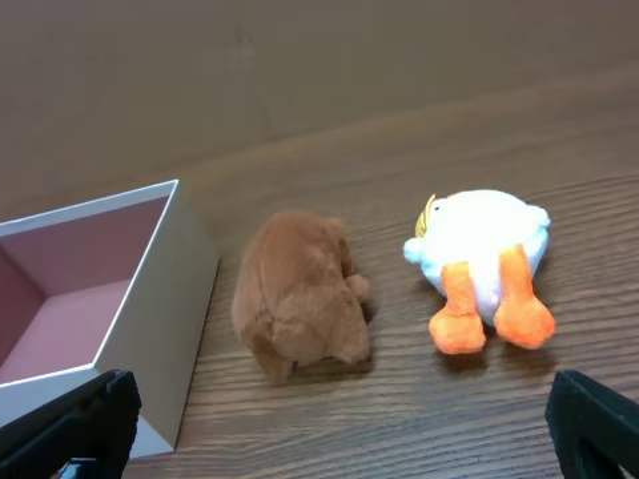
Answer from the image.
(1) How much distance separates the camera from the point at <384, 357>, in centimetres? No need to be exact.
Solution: 29 centimetres
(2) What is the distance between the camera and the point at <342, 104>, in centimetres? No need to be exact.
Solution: 59 centimetres
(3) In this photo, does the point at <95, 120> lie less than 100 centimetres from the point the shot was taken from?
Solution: yes
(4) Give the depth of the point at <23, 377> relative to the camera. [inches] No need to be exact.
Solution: 14 inches
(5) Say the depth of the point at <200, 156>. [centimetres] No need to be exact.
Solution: 64 centimetres
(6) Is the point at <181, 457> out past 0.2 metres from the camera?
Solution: yes
